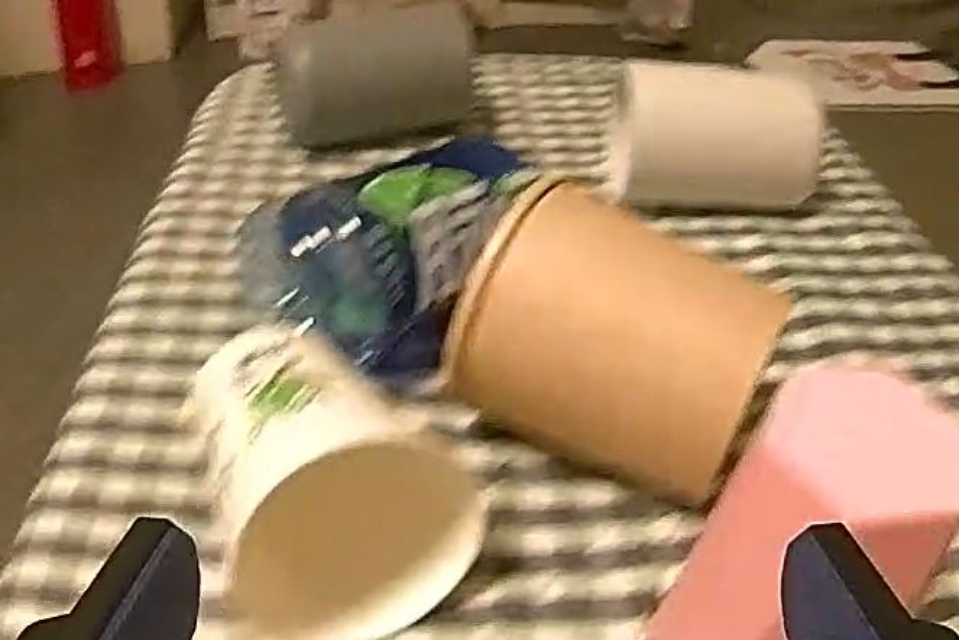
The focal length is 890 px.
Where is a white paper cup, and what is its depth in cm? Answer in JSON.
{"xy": [347, 517], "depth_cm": 22.0}
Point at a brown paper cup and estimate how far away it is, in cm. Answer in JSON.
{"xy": [596, 340], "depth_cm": 25.3}
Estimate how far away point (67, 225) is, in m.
1.353
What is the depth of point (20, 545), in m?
0.252
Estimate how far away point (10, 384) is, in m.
1.041
